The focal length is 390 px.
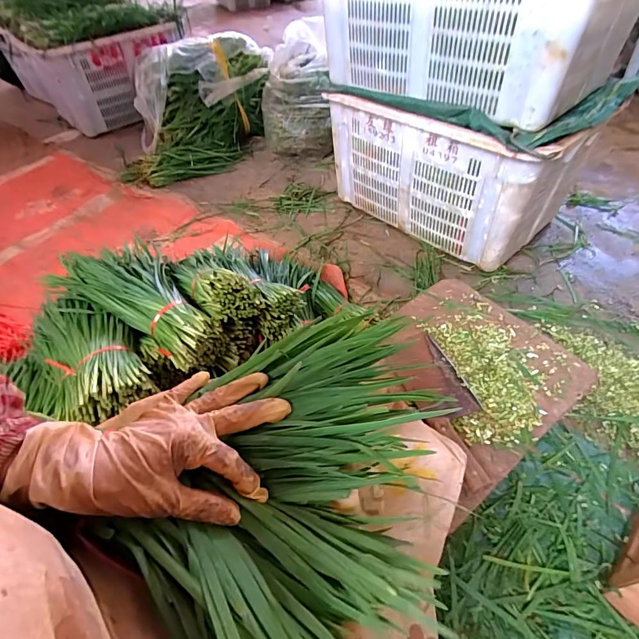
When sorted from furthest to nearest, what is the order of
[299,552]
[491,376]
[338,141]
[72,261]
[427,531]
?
[338,141]
[72,261]
[491,376]
[427,531]
[299,552]

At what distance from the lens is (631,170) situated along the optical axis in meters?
1.50

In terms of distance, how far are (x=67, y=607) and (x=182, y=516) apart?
101mm

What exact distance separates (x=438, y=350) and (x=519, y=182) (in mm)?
443

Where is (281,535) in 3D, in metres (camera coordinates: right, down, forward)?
(-0.029, 0.167, 0.302)

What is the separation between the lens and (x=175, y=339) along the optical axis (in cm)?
62.9

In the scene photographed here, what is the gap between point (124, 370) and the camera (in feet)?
1.93

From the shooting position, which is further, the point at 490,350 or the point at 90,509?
the point at 490,350

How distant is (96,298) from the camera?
692mm

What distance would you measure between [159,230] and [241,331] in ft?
2.57

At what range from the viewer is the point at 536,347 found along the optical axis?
73.3 cm

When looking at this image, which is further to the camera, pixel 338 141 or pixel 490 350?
pixel 338 141

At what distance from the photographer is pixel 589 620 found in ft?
1.89

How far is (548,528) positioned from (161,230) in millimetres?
1300

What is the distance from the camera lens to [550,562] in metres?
0.62

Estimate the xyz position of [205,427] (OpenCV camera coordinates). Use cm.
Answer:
(-8.9, 8.5, 30.7)

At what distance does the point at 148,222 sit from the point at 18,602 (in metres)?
1.34

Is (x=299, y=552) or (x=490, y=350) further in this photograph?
(x=490, y=350)

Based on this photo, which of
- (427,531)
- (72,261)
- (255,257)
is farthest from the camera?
(255,257)

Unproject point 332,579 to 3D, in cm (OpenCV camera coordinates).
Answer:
(1.0, 19.4, 29.2)

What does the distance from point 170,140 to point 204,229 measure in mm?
595

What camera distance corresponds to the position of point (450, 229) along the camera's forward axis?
1096 millimetres

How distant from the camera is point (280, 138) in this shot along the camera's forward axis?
59.27 inches
